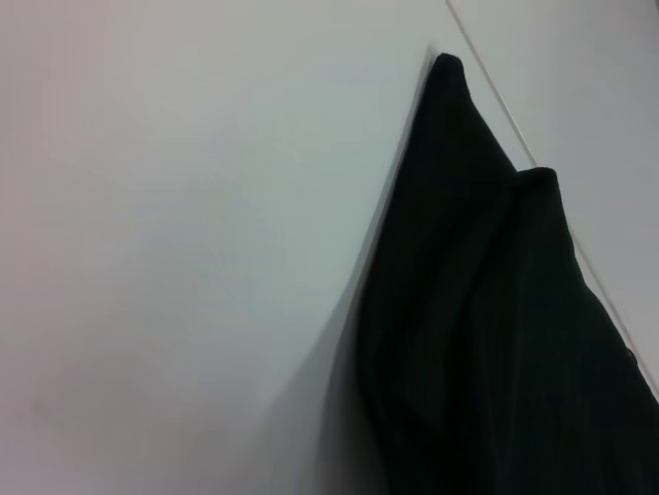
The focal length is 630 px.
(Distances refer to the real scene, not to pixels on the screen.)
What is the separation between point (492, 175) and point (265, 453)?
171 millimetres

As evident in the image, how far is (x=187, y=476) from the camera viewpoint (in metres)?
0.151

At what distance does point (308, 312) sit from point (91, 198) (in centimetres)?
7.7

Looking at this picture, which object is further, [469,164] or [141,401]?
[469,164]

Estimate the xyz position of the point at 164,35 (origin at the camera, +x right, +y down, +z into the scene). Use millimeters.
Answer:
(-42, -58, 169)

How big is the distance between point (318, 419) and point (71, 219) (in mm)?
94

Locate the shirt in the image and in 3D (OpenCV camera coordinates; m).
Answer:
(494,341), at (0.065, 0.034, 0.239)

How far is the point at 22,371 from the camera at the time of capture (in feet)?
0.411

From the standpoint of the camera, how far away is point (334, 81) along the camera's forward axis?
0.748 ft

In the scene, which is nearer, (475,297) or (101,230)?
(101,230)

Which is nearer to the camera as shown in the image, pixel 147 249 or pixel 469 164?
pixel 147 249

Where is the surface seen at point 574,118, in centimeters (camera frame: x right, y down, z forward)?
(17.5, -9.3, 44.0)

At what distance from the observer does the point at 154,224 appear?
0.156 m

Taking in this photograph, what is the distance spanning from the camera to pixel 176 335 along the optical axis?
155mm

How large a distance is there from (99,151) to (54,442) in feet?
0.214

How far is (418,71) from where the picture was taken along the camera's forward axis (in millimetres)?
278

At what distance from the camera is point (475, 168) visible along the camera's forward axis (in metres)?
0.278

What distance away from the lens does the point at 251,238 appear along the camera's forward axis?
18.2 cm
